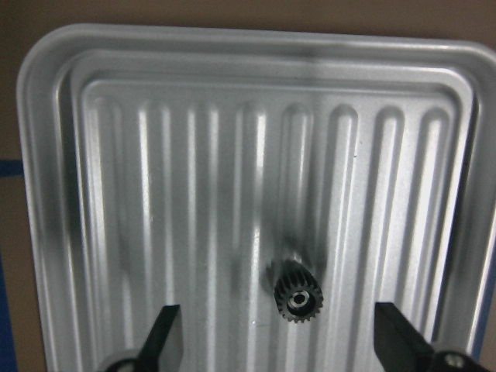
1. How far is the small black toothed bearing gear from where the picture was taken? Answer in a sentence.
Judging by eye, the small black toothed bearing gear is 0.166m from the camera.
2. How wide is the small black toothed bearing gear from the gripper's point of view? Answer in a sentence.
To fit around the small black toothed bearing gear, the fingers should spread 0.021m.
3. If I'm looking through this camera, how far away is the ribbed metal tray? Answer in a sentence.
The distance from the camera to the ribbed metal tray is 0.157m.
